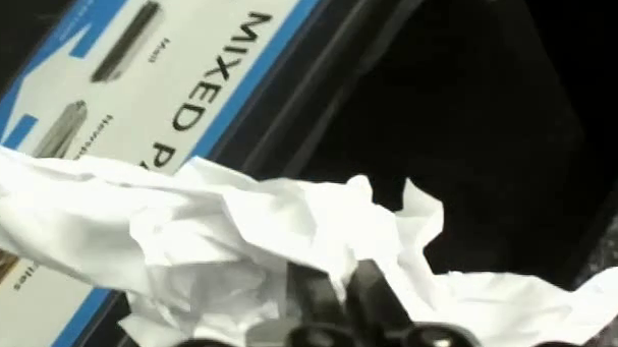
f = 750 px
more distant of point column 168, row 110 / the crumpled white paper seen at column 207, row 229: point column 168, row 110
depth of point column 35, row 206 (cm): 17.4
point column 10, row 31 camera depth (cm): 52.8
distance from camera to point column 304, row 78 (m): 0.320
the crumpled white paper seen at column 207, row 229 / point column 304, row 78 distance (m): 0.156
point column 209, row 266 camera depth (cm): 17.6
